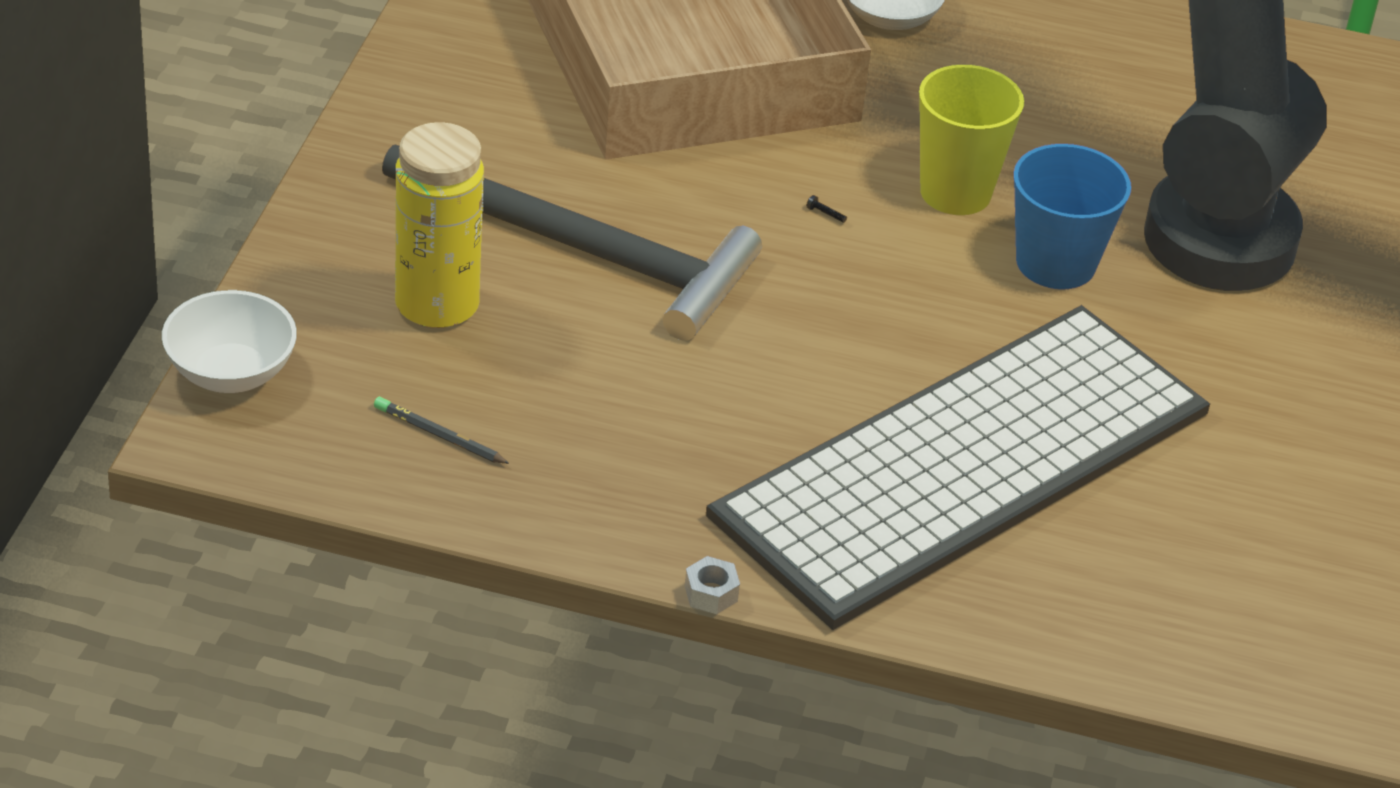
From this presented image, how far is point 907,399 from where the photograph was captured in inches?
85.14

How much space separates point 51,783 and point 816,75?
92.0 centimetres

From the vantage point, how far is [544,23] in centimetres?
246.5

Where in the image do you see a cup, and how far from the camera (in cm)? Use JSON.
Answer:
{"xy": [965, 135], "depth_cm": 227.6}

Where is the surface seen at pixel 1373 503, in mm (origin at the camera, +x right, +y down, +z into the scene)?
(467, 76, 2140)

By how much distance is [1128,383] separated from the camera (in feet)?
7.190

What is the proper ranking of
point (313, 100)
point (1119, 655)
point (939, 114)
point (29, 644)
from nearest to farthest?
point (1119, 655), point (939, 114), point (29, 644), point (313, 100)

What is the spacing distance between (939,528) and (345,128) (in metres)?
0.601

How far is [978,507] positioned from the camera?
2.084 m

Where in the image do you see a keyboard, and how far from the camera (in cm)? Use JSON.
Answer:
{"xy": [955, 465], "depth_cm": 211.4}

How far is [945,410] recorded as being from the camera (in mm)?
2153

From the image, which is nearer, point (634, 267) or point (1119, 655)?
point (1119, 655)

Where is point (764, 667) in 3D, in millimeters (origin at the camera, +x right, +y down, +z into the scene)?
(59, 250, 2824)

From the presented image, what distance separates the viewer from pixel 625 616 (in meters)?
2.037

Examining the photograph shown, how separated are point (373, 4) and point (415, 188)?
146.3cm

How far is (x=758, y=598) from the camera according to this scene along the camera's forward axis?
79.91 inches

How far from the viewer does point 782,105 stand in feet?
7.809

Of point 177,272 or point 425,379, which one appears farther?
point 177,272

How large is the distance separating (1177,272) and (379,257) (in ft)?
1.941
